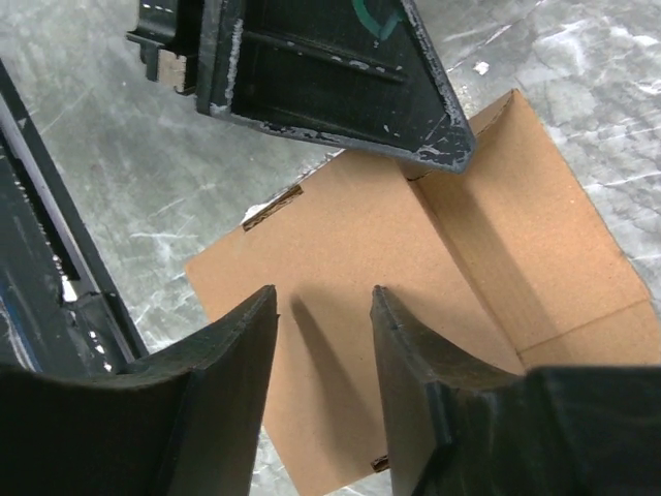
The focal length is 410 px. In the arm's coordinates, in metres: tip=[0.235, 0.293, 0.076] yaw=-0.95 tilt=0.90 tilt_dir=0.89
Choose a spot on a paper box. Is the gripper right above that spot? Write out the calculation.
Paper box: pixel (501, 255)
Where the gripper would land: (328, 294)
Error right in the picture ≈ 0.064 m
Error up in the picture ≈ 0.012 m
Picture right, in the arm's axes = (cos(yaw), sin(yaw)) = (cos(-0.95), sin(-0.95)) = (0.582, -0.813)
Picture up, in the arm's axes = (-sin(yaw), cos(yaw)) = (0.813, 0.582)
Move = error right × picture right + error up × picture up = 0.064 × (0.582, -0.813) + 0.012 × (0.813, 0.582) = (0.047, -0.045) m
Goal = tip + move = (0.235, 0.293) + (0.047, -0.045) = (0.282, 0.248) m
Distance to move = √(0.047² + (-0.045)²) = 0.065 m
Lined up (within 0.02 m)? 0.065 ≥ 0.02, so no
